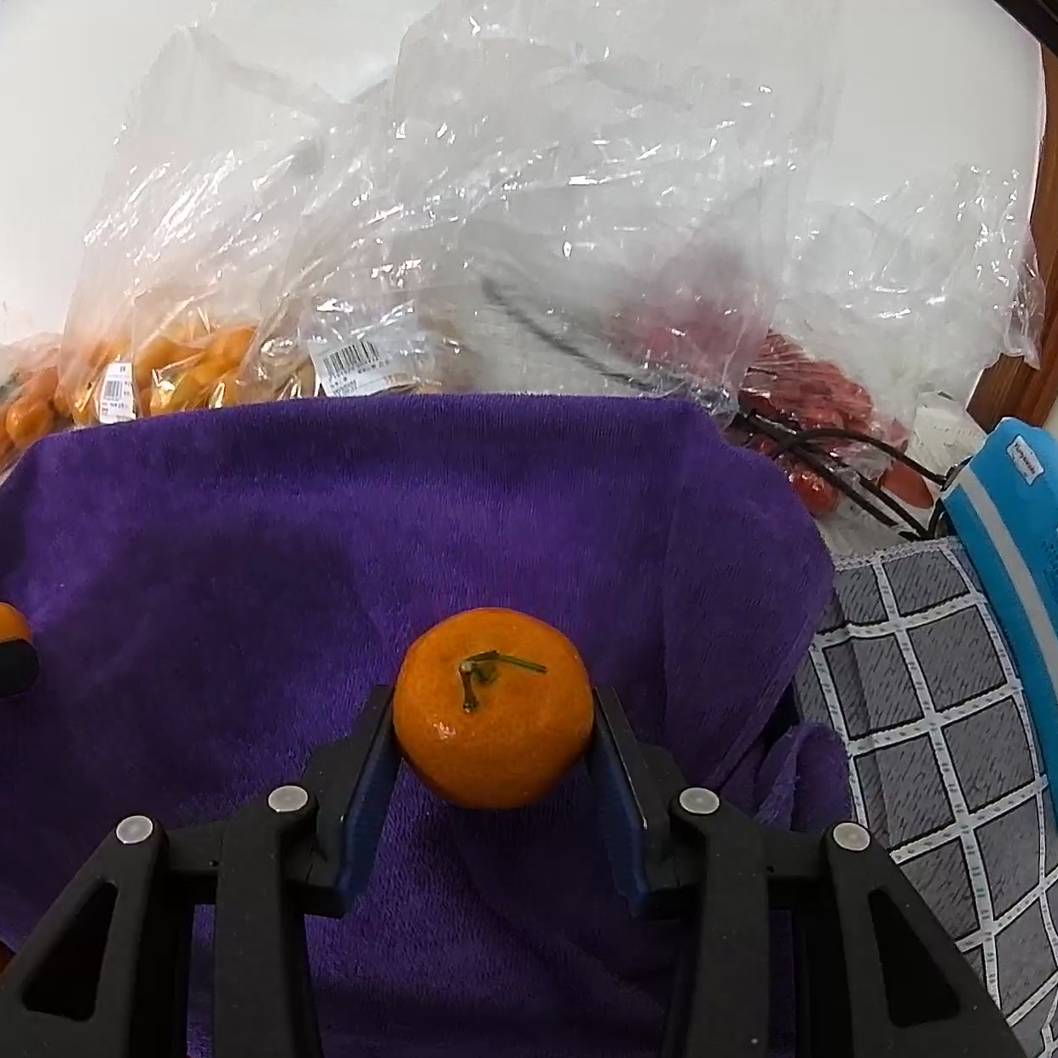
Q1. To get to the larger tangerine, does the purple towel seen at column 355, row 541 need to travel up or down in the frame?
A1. Down.

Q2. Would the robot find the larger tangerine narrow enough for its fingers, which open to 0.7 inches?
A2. Nope.

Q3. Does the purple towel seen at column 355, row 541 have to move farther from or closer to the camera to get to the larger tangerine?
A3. Closer.

